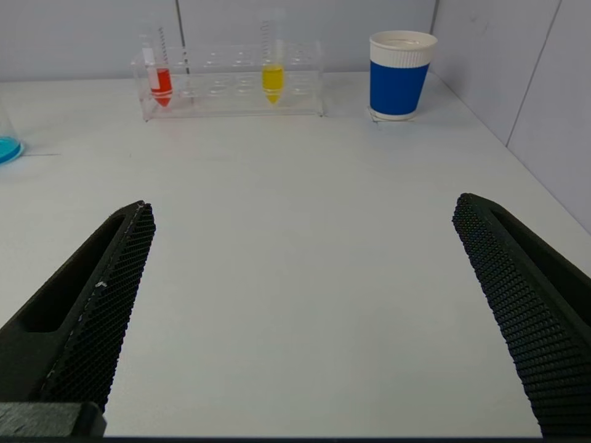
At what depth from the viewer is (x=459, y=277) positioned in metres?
0.297

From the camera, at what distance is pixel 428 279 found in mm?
296

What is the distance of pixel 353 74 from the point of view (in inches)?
25.88

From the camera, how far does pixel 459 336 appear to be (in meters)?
0.255

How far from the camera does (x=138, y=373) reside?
23.1 centimetres

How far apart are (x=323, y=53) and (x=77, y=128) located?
398 mm

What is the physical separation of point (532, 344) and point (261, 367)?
6.91 inches

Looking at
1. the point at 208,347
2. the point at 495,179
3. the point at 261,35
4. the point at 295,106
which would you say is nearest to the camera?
the point at 208,347

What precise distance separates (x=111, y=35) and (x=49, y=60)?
11.9 centimetres

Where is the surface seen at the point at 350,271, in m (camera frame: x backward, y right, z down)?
(-0.301, 0.040, 0.037)

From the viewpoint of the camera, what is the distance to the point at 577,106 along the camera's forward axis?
353 millimetres

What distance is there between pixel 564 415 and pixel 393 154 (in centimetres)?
38.7

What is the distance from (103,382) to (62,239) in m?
0.291

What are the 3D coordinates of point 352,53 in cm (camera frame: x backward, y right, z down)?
(-66.9, 9.3, -27.7)

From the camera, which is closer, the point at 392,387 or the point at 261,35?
the point at 392,387

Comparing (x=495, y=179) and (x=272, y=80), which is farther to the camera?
(x=272, y=80)

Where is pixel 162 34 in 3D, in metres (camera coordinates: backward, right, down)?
(-0.606, -0.205, -0.288)

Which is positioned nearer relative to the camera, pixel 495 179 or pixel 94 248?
pixel 94 248

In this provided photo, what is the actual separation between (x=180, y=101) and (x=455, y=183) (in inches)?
14.89

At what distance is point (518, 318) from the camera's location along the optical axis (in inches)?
3.65

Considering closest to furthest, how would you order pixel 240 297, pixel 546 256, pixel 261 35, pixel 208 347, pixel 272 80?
pixel 546 256 → pixel 208 347 → pixel 240 297 → pixel 272 80 → pixel 261 35

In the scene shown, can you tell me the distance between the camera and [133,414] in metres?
0.212

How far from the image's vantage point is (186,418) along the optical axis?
0.690 ft
